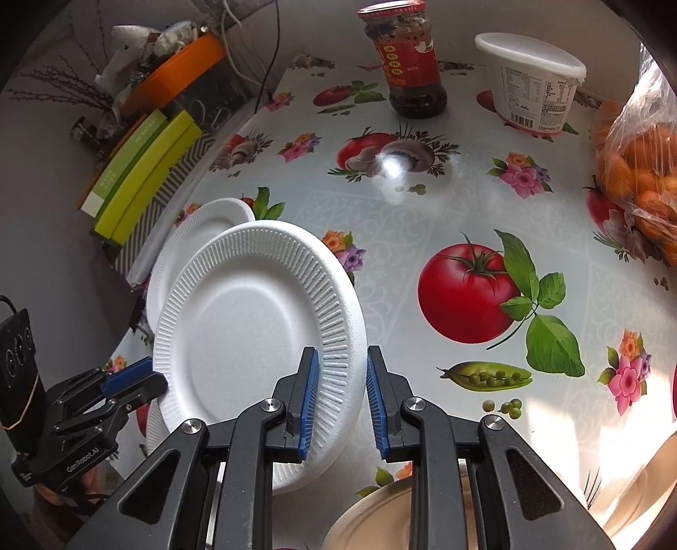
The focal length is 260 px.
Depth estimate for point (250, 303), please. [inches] 6.0 inches.
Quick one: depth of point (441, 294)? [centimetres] Looks like 15.8 centimetres.
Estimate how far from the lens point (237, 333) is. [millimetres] 151 millimetres, roughly.
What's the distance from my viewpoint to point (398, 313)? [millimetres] Maybe 165 millimetres.
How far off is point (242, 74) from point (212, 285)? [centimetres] roughly 52.7 centimetres
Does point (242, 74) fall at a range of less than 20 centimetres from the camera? No.
